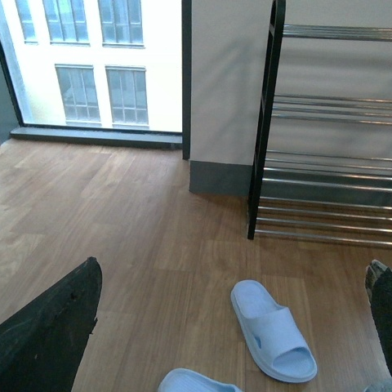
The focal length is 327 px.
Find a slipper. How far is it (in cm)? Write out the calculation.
Position in the image: (270, 330)
Edges: (246, 345), (294, 321)
Size in pixels = √((294 - 246)² + (345 - 321)²) = 54 px
Real size ≈ 10.4 cm
Depth = focal length · real size / size in pixels = 327 · 10.4 / 54 = 63.0 cm
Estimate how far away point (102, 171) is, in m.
1.220
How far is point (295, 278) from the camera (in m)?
0.759
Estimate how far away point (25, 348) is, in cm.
6.5
